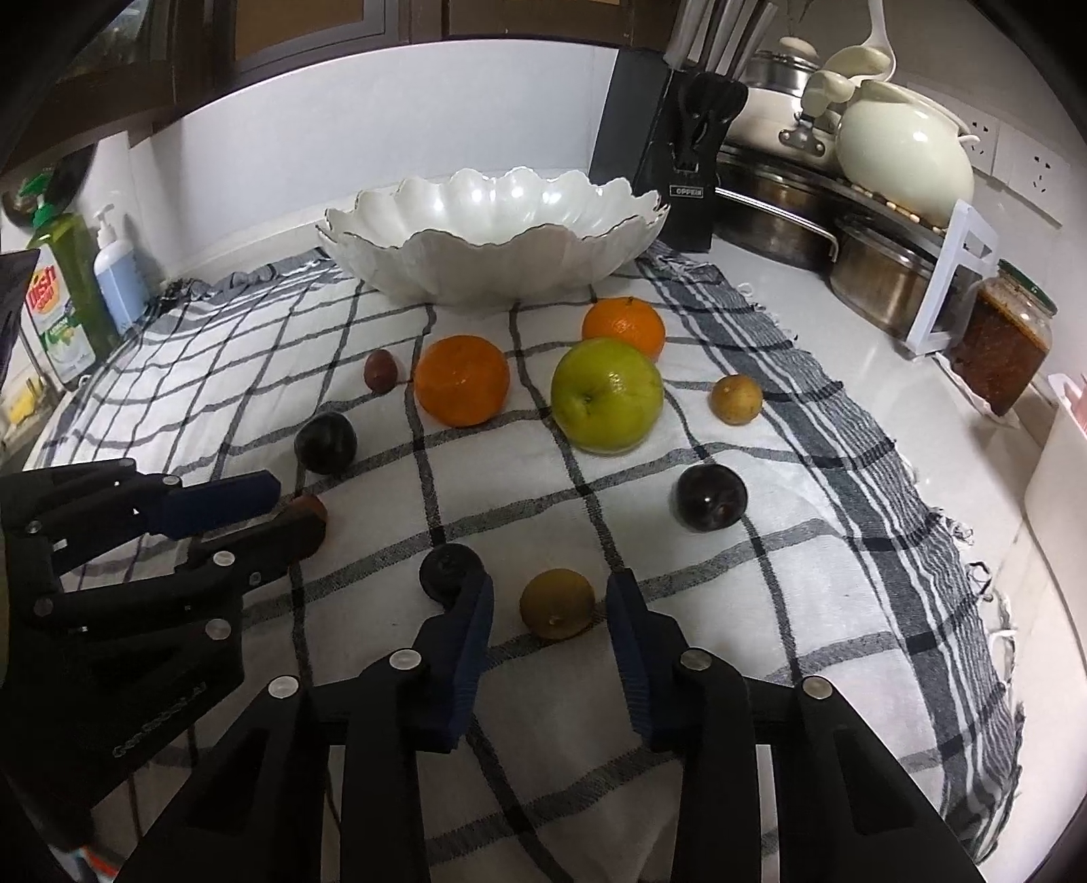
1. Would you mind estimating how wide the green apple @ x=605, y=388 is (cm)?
That'd be about 4.6 centimetres.
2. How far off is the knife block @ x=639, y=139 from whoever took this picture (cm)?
30.1 centimetres.
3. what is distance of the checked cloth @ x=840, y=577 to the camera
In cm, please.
13.7 centimetres, roughly.
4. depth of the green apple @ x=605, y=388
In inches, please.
Looks like 6.2 inches.
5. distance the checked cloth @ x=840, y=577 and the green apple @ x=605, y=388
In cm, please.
roughly 12.4 centimetres
